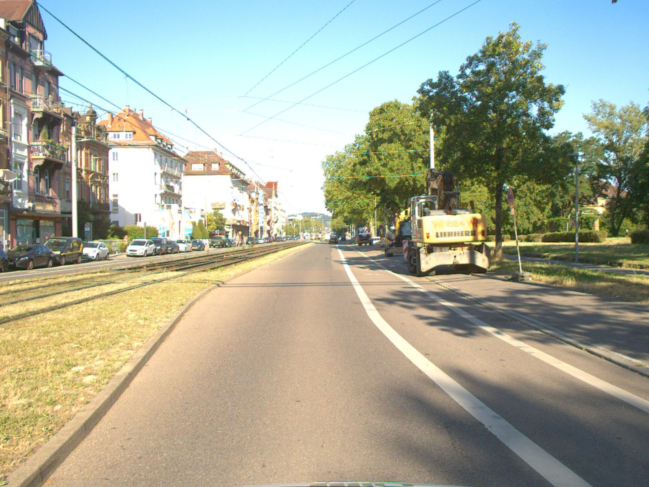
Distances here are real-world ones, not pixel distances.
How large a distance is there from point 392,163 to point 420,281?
33726mm

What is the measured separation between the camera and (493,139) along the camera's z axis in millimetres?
29034

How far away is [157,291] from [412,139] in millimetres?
43237

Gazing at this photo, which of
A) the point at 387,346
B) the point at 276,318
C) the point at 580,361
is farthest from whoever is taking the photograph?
the point at 276,318

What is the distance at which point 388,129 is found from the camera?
59.0 metres

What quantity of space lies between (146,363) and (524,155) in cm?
2605

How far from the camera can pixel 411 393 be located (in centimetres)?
665

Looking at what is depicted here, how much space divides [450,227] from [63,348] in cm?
1917

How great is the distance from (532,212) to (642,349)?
6998 cm

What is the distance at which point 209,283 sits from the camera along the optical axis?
68.9 ft

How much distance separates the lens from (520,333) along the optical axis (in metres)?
11.3

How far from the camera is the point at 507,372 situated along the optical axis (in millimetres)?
7874

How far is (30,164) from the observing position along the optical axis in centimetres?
5056

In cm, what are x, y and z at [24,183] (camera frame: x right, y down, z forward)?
(-2280, -435, 4977)

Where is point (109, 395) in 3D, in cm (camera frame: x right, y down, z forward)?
(-196, 133, 599)

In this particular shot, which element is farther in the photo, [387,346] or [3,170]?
[3,170]

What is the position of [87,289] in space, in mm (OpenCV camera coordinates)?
(-6696, 1236, 18520)

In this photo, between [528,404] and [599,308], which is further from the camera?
[599,308]

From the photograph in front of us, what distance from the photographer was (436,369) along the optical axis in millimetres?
8050

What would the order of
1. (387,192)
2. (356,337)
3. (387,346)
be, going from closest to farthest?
(387,346), (356,337), (387,192)

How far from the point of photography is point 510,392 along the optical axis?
673 cm

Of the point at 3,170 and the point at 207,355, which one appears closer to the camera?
the point at 207,355

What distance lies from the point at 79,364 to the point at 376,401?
3411mm
